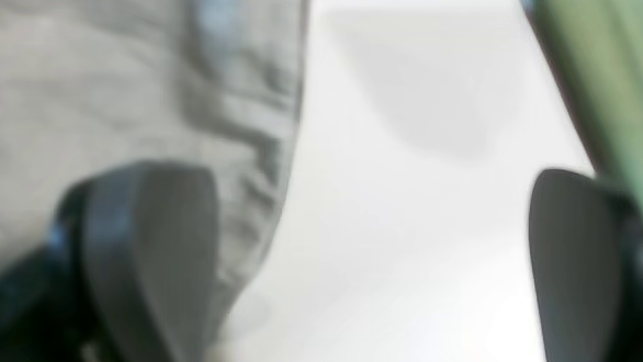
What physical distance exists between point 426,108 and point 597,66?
8.5 centimetres

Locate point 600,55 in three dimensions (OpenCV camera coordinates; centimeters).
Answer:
(12.9, -5.7, 27.5)

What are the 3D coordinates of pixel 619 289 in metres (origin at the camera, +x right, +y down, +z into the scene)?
(0.036, 0.013, 0.070)

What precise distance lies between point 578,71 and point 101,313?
0.820 ft

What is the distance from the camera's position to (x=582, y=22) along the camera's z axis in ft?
0.925

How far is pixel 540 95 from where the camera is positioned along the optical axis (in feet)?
0.868

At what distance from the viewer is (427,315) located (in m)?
0.220

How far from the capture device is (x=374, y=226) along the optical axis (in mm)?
234

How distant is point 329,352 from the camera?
0.697ft

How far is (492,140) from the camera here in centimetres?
25.3

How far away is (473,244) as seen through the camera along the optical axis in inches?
9.20

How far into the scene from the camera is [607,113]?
0.262 metres

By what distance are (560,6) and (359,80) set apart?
10.6cm

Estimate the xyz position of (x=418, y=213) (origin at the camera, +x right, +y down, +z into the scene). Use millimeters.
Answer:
(39, 13, 237)

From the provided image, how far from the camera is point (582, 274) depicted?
80 mm

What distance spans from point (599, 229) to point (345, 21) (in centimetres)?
21.2

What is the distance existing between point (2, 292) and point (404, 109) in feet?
0.660
